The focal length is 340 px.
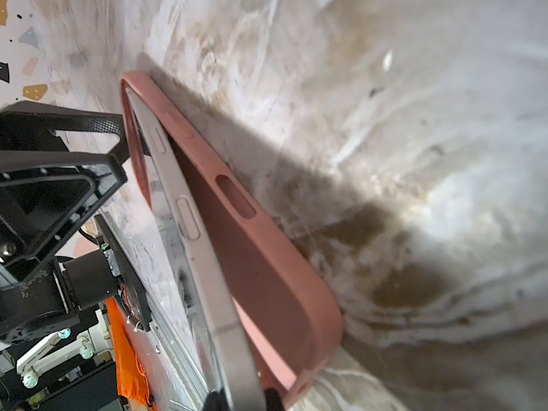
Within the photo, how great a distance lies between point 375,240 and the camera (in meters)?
0.080

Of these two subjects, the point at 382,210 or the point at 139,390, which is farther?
the point at 139,390

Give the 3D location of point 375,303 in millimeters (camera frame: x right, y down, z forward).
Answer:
(24, 23, 86)

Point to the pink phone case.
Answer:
[259, 274]

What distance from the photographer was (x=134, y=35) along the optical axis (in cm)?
16.2

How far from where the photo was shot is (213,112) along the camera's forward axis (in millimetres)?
122

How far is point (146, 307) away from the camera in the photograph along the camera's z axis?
0.382 m

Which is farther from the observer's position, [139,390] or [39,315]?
[139,390]

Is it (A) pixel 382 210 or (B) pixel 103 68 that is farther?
(B) pixel 103 68

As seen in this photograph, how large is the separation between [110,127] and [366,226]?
0.541 ft

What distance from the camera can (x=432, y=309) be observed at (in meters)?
0.073

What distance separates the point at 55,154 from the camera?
0.151m

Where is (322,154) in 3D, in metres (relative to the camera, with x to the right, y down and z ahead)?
(0.011, -0.012, 0.085)

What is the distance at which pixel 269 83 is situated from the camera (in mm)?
93

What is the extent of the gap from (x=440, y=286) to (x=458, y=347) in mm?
12

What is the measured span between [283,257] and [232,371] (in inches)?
1.40

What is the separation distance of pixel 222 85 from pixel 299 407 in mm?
119

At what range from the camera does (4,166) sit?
142 millimetres
